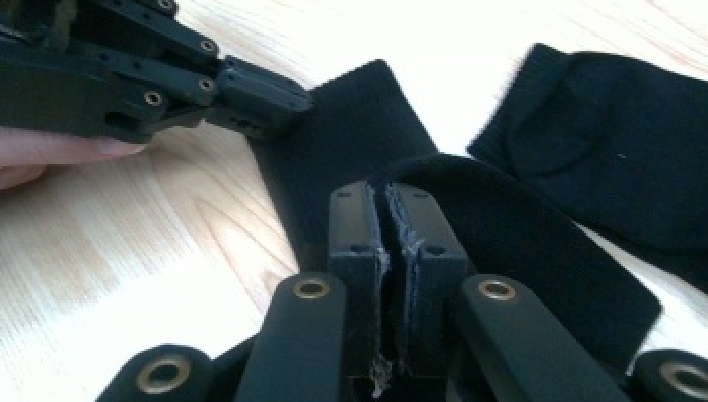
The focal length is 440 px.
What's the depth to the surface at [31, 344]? about 17.3 cm
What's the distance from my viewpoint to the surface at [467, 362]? about 7.3 cm
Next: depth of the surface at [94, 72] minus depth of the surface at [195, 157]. about -7.8 cm
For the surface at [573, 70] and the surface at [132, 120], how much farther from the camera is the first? about 4.4 cm
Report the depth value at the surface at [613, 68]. about 18.8 cm
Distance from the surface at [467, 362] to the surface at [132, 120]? about 12.9 cm
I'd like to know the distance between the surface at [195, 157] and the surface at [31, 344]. about 10.3 cm
